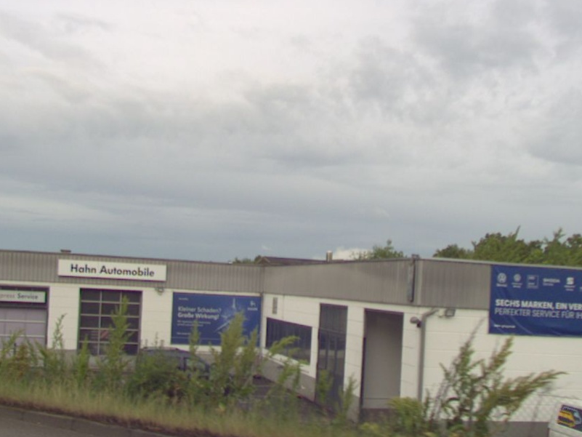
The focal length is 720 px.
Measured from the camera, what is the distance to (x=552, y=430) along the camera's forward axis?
66.1 feet

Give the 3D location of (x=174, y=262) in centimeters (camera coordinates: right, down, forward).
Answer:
(-584, 217, 3600)

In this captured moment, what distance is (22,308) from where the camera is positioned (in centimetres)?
3383

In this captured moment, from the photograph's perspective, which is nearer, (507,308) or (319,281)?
(507,308)

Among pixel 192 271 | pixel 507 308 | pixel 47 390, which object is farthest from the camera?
pixel 192 271

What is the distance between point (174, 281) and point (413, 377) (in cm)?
1777

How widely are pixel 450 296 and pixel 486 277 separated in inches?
50.3

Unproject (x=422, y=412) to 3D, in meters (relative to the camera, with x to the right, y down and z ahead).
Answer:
(3.75, 5.39, 20.61)

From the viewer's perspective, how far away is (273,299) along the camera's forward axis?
35551 millimetres

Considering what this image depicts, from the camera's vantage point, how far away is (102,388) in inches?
402

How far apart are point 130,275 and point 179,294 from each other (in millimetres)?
2615

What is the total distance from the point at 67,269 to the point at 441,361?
66.3ft

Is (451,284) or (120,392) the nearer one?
(120,392)

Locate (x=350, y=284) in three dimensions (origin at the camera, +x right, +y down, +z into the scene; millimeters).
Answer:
(2102, 2303, 25966)

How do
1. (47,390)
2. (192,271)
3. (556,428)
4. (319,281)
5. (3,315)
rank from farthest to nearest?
(192,271), (3,315), (319,281), (556,428), (47,390)

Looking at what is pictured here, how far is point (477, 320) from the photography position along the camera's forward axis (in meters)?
21.4

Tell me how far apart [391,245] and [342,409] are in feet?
125

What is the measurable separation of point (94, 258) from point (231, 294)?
711cm

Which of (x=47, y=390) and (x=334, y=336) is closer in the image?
(x=47, y=390)

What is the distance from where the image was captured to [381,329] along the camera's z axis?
25686 millimetres

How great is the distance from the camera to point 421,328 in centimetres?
2082

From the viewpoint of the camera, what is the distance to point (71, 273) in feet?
113

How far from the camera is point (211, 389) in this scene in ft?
31.0
